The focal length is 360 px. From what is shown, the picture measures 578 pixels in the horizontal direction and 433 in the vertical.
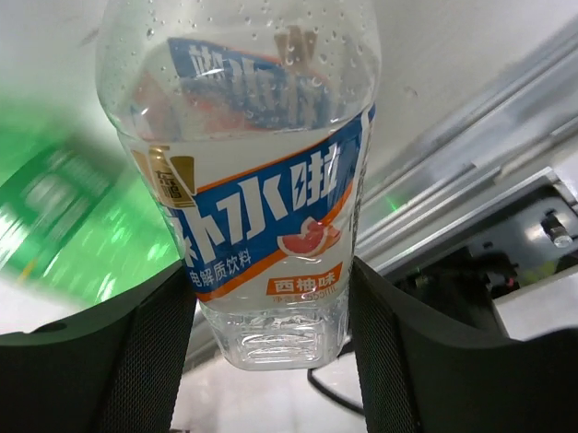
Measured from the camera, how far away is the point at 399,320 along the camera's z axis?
8.1cm

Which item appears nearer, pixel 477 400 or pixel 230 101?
pixel 477 400

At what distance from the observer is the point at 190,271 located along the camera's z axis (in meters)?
0.12

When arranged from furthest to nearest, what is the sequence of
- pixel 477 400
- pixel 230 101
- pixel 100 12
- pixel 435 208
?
pixel 435 208
pixel 100 12
pixel 230 101
pixel 477 400

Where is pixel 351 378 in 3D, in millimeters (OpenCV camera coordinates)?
(73, 188, 415)

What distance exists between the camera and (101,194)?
16.5 centimetres

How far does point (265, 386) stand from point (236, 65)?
0.42m

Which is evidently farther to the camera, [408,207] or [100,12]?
[408,207]

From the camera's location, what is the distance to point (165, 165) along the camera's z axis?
0.09m

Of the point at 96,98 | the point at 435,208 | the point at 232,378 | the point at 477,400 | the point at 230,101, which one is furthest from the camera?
the point at 232,378

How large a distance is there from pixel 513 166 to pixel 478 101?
5.7 cm

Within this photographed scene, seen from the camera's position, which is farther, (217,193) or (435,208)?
(435,208)

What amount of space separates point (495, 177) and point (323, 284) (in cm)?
16.3

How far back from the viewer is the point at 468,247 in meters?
0.25

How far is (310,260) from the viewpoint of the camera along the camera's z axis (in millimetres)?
115

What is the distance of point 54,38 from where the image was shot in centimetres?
14.3

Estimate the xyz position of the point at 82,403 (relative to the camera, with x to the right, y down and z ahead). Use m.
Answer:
(-0.038, 0.035, 0.066)

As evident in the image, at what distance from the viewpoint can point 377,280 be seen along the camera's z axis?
0.11 m

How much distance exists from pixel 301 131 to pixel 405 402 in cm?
6.3

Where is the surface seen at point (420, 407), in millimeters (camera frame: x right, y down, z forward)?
(23, 34, 63)

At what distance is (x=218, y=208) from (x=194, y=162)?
0.049ft

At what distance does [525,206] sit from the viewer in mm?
222

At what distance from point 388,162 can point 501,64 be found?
2.58 inches
